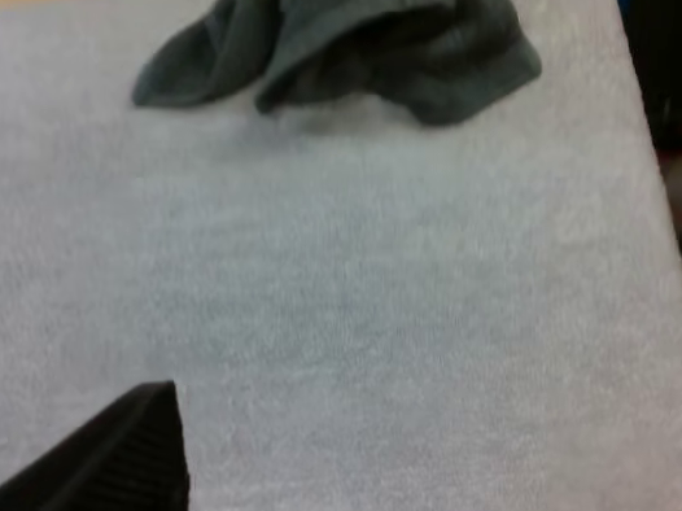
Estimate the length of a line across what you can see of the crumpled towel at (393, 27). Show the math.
Real span ≈ 25.4 cm
Endpoints: (187, 27), (520, 27)
Span in pixels = 520 - 187 = 333 px
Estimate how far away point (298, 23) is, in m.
0.533
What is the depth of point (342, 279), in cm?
51.2
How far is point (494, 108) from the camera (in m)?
0.573
